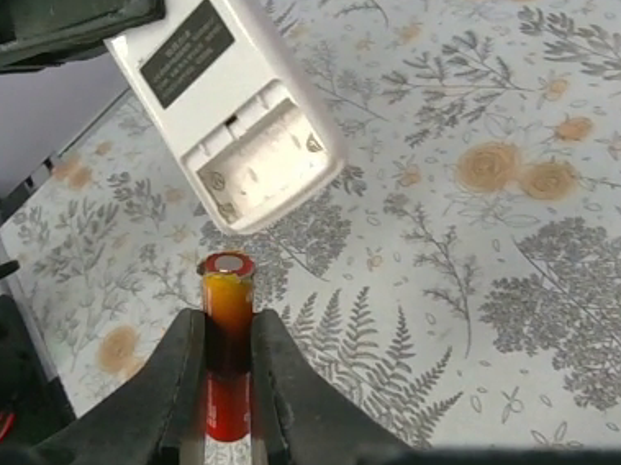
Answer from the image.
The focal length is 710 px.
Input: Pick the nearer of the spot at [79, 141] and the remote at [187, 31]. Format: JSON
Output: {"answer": "remote at [187, 31]"}
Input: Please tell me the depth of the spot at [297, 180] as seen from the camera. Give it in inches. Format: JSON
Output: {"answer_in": 8.9}
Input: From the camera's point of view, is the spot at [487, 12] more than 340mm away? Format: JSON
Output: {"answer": true}
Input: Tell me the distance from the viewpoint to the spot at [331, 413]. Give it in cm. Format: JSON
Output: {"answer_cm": 8.9}
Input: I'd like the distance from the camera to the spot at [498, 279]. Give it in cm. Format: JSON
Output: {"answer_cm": 42.7}
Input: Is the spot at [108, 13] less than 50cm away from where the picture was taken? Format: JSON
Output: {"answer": true}
